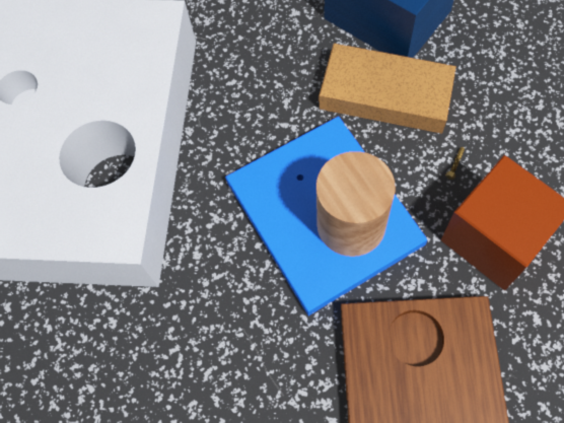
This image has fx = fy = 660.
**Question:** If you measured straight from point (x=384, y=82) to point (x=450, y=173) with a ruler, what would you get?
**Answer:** 0.07 metres.

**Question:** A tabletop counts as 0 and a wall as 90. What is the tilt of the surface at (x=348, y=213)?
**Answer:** 0 deg.

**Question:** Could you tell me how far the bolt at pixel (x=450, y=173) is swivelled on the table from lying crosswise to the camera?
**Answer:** 63 deg.

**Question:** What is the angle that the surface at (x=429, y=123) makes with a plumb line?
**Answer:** 0 deg.

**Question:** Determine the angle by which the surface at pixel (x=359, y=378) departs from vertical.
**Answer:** 90 deg.

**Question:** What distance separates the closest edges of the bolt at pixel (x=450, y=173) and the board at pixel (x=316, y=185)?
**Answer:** 0.04 metres.

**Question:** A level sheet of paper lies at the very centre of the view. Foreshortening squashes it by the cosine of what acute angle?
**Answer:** 23 deg.

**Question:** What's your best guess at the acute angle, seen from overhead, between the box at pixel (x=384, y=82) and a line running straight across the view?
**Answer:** 14 deg.

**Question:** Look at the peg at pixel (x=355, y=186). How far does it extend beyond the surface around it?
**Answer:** 0.05 metres.

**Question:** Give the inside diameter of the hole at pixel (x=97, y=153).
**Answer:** 0.04 metres.

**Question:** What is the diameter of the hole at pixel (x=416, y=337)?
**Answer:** 0.03 metres.

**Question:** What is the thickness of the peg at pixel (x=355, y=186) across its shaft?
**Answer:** 0.04 metres.

